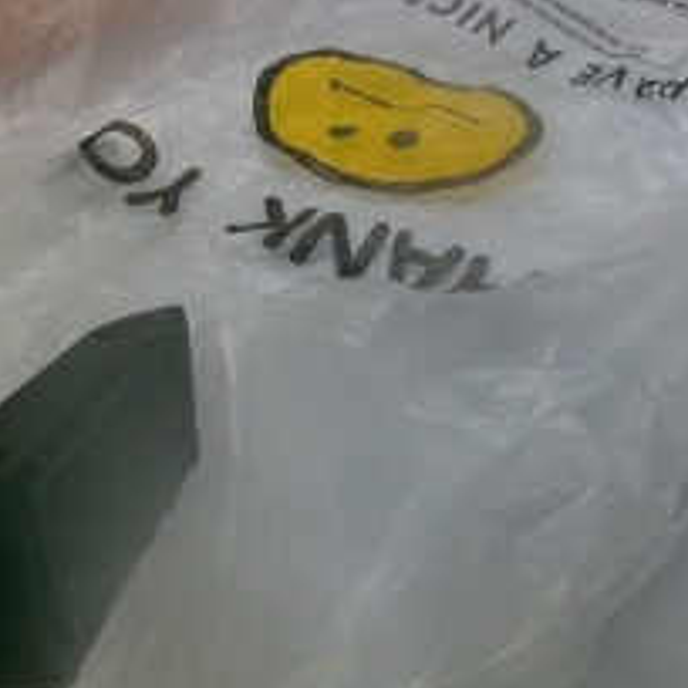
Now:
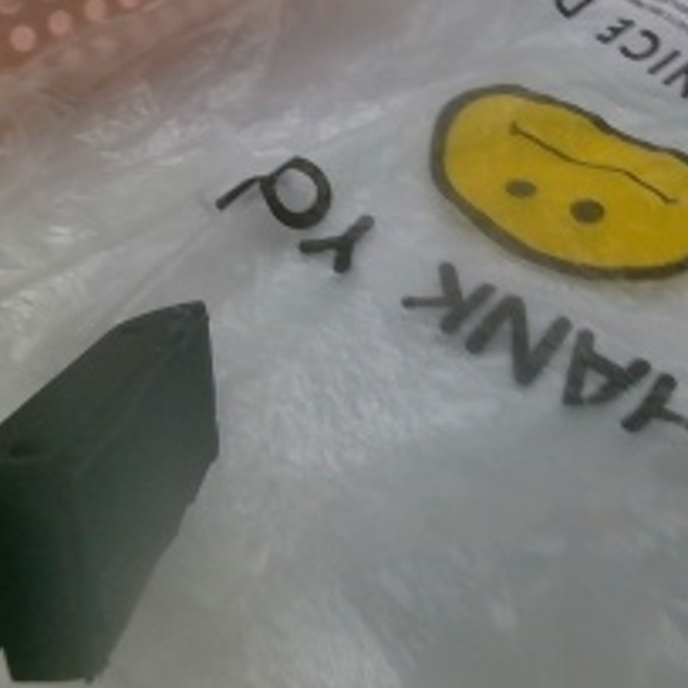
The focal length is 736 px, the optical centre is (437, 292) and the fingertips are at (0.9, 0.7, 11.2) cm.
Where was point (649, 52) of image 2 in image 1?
[454, 6]
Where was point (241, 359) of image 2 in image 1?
[63, 293]
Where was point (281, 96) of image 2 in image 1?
[109, 83]
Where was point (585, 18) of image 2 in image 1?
out of view
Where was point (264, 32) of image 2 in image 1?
[83, 22]
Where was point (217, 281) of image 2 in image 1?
[41, 236]
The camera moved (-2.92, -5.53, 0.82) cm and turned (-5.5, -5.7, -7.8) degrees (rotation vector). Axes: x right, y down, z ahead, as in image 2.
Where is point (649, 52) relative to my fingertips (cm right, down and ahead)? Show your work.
In image 1: (454, 6)
Lens distortion: small
With the camera's turn undone = (454, 6) rotated by (5.5, 5.7, 7.8) degrees = (576, -72)
Parallax in y = -72 - 52 = -124 px
Pixels from centre = -72 - 292 = -364 px
Depth = (focal length * move down - pixels from centre * move ahead) / parallax = (736 * (-5.53) - (-364) * 0.82) / (-124) = (-4070.08 - (-298.48)) / (-124) = -3771.6 / (-124) = 30.4 cm
Right of the camera = (x - centre x) * depth / focal length = (649 - 437) * 30.4 / 736 = 8.8 cm
Down from the camera = (y - centre y) * depth / focal length = (52 - 292) * 30.4 / 736 = -9.9 cm
From the fingertips = (right, down, depth) - fingertips = (8.8, -9.9, 30.4) - (0.9, 0.7, 11.2) = (7.9, -10.6, 19.2) cm
Between the fingers? no
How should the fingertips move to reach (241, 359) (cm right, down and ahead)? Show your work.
In image 1: (63, 293)
Lens distortion: small
With the camera's turn undone = (63, 293) rotated by (5.5, 5.7, 7.8) degrees = (156, 180)
Parallax in y = 180 - 359 = -179 px
Pixels from centre = 180 - 292 = -112 px
Depth = (focal length * move down - pixels from centre * move ahead) / parallax = (736 * (-5.53) - (-112) * 0.82) / (-179) = (-4070.08 - (-91.84)) / (-179) = -3978.24 / (-179) = 22.2 cm
Right of the camera = (x - centre x) * depth / focal length = (241 - 437) * 22.2 / 736 = -5.9 cm
Down from the camera = (y - centre y) * depth / focal length = (359 - 292) * 22.2 / 736 = 2.0 cm
From the fingertips = (right, down, depth) - fingertips = (-5.9, 2.0, 22.2) - (0.9, 0.7, 11.2) = (-6.8, 1.3, 11.0) cm
Between the fingers? no
